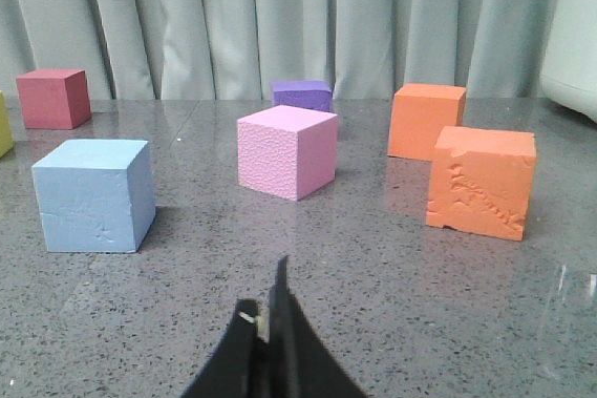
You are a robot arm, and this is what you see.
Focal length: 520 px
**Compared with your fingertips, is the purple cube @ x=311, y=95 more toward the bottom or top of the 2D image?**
The purple cube @ x=311, y=95 is nearer the top of the 2D image than the fingertips.

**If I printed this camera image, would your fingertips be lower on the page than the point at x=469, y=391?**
Nope.

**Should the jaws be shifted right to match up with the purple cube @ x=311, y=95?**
Yep

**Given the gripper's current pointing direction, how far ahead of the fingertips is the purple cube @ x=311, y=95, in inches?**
Still 17.2 in.

